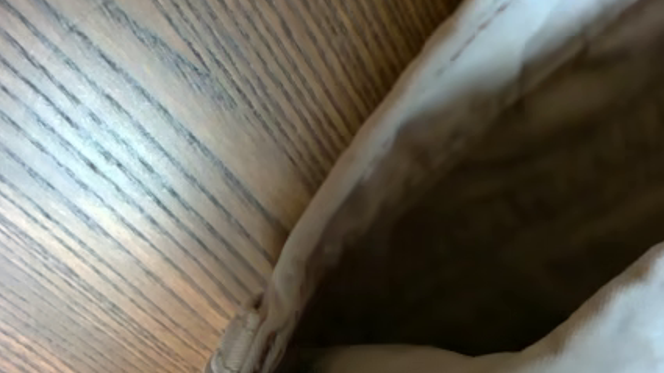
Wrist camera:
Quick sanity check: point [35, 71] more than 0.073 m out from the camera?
Yes.

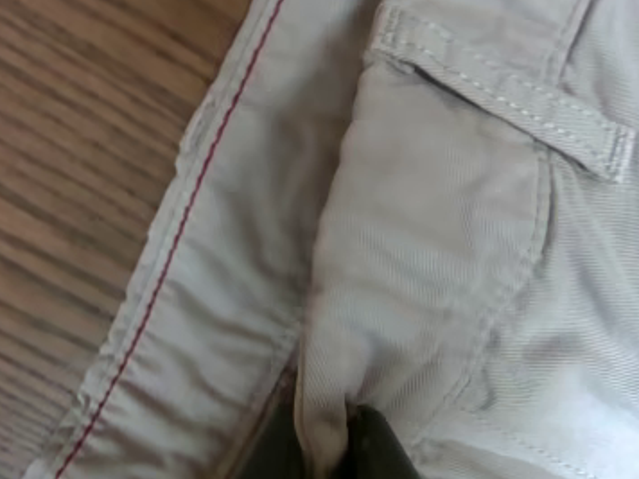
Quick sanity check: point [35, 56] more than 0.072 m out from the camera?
Yes.

